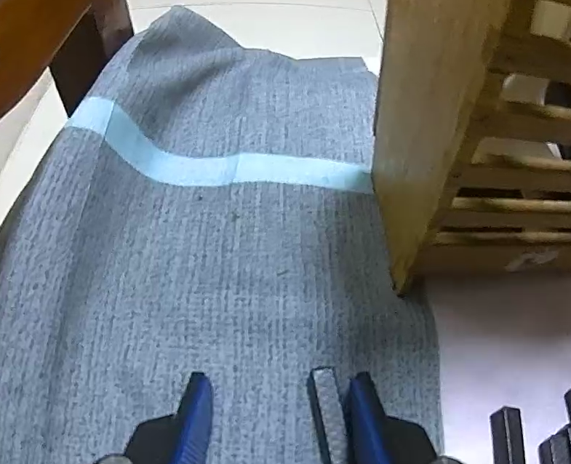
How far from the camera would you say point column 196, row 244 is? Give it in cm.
15.7 cm
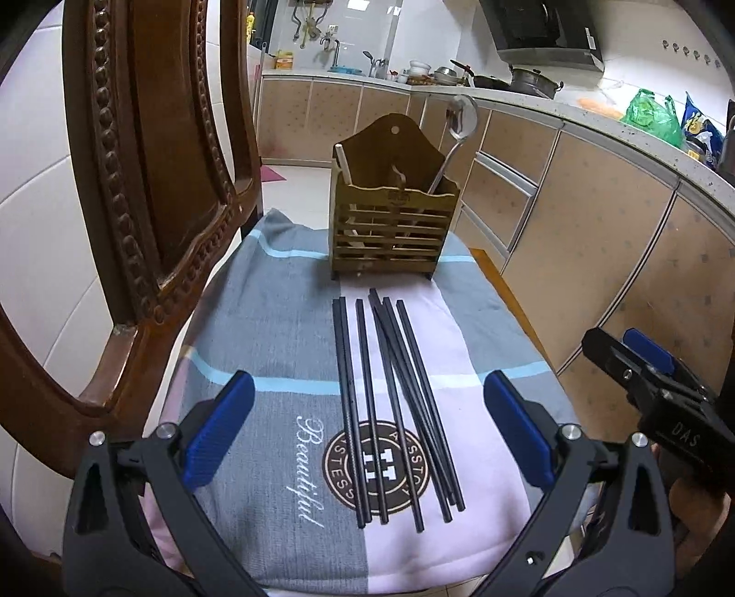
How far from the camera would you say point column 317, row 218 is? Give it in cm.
141.6 cm
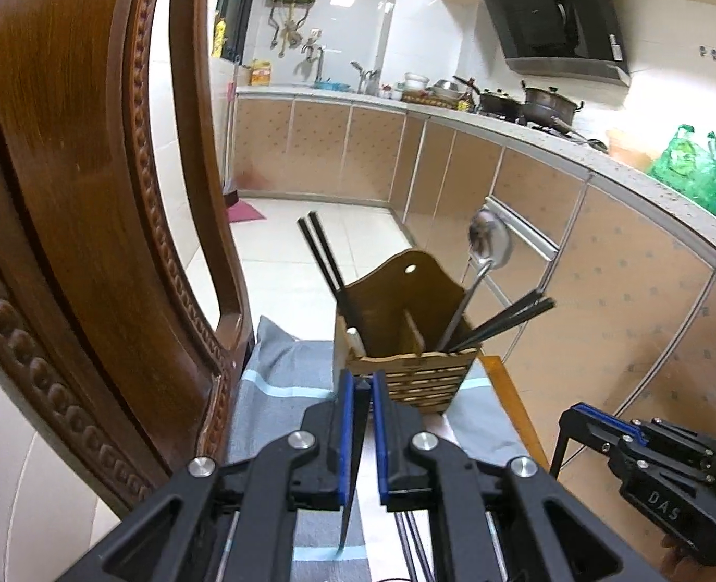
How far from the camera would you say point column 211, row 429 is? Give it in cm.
24.1 cm
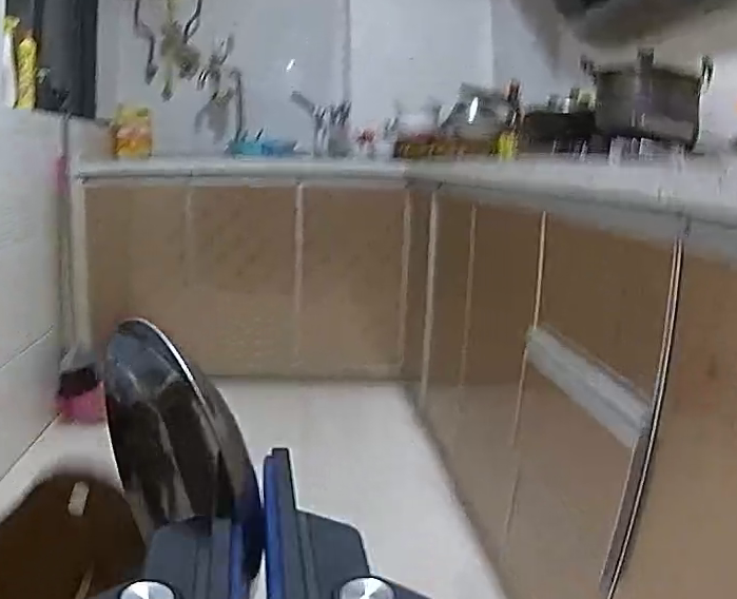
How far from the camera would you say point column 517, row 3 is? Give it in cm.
219.0 cm
